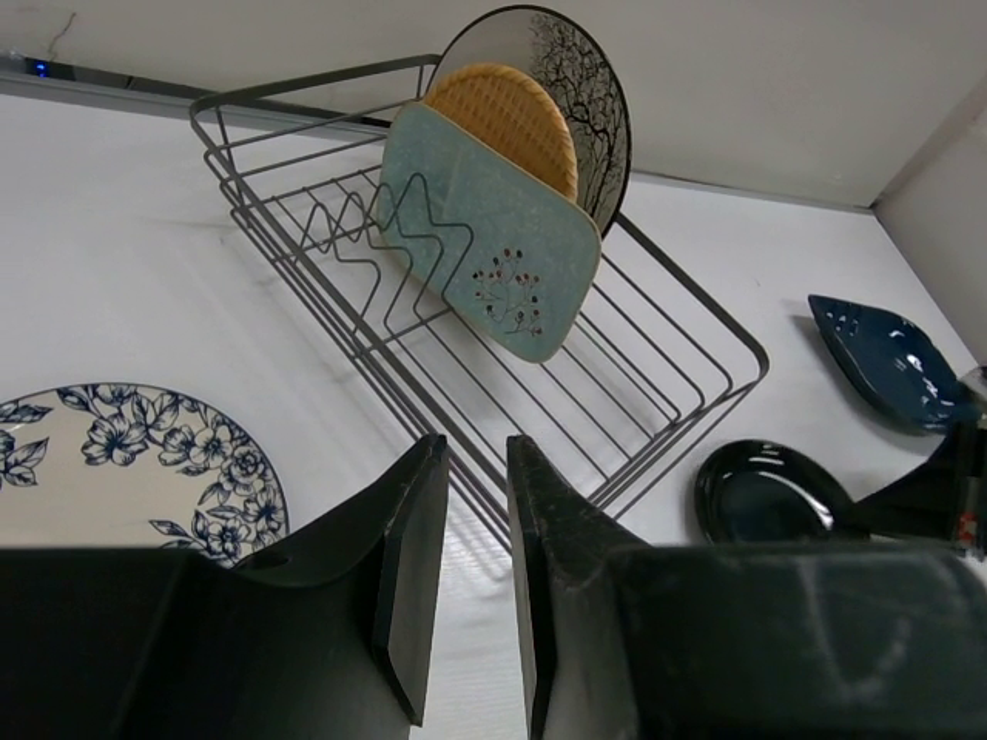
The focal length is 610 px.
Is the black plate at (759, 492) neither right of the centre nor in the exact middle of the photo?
no
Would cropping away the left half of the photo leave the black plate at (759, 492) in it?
yes
